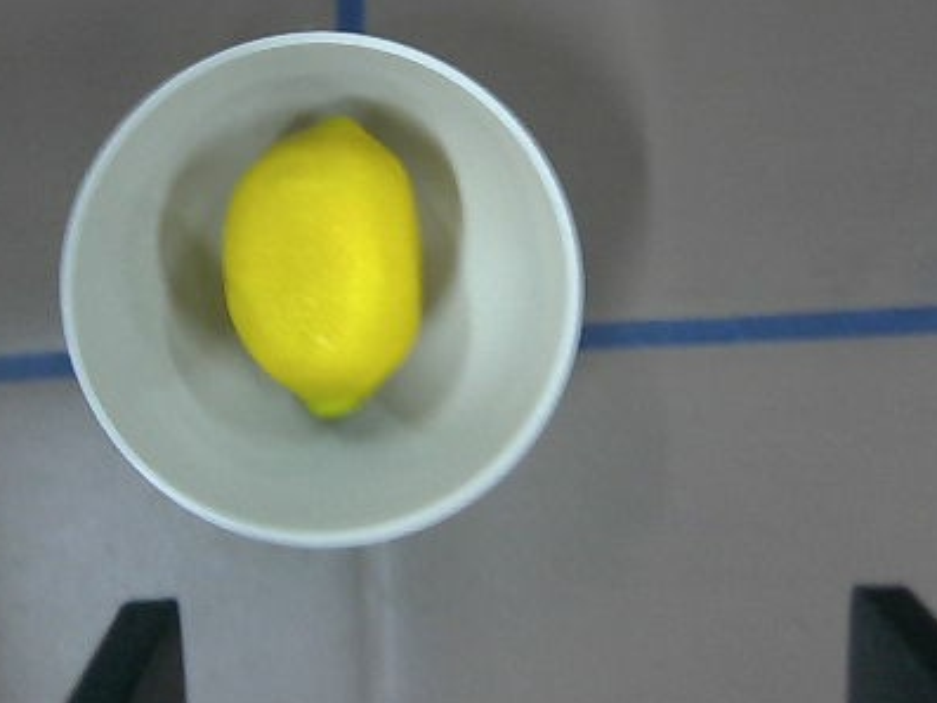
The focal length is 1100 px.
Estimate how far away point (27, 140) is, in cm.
38.8
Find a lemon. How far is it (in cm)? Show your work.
Pixel: (319, 227)
Edge pixels: (312, 125), (333, 417)
Apparent size = sqrt((333 - 312)**2 + (417 - 125)**2) = 293 px
Real size ~ 9.5 cm
Distance from the camera = focal length * real size / apparent size = 1100 * 9.5 / 293 = 35.7 cm
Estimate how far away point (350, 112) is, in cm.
37.3
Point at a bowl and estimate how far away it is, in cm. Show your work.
Pixel: (220, 439)
Edge pixels: (62, 288), (581, 288)
Apparent size = 581 - 62 = 519 px
Real size ~ 15.4 cm
Distance from the camera = focal length * real size / apparent size = 1100 * 15.4 / 519 = 32.6 cm
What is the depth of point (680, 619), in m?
0.394
